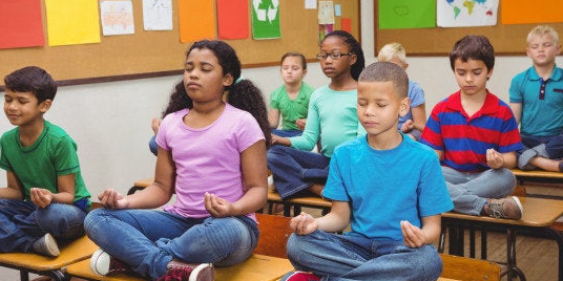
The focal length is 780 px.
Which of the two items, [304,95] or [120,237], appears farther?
[304,95]

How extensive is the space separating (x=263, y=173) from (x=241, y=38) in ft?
8.99

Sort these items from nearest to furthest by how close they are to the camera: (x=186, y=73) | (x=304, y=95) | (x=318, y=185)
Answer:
(x=186, y=73)
(x=318, y=185)
(x=304, y=95)

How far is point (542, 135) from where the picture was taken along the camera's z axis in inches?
174

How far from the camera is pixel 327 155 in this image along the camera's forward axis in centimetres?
361

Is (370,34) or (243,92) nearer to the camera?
(243,92)

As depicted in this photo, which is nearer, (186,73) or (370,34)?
(186,73)

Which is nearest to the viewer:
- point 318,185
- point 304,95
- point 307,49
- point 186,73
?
point 186,73

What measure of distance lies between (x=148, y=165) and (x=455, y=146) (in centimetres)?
198

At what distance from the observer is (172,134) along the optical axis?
8.59 ft

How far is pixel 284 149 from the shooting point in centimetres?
353

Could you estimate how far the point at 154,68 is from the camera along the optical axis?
14.8 ft

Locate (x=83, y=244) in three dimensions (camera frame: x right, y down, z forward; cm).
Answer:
(-68, 36, 269)

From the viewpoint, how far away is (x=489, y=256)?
4488 millimetres

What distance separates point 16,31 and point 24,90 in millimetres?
934

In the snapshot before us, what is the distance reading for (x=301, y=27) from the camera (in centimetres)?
576

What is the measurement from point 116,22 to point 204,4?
751 millimetres

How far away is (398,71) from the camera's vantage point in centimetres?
229

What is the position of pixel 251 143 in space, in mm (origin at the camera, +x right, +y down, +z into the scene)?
(-96, 8, 2526)

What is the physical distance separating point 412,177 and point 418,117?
233cm

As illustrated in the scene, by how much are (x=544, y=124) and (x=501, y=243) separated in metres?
0.78

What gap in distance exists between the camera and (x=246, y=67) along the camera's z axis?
17.1 feet

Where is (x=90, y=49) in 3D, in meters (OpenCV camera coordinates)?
(-0.99, -0.47, 4.08)
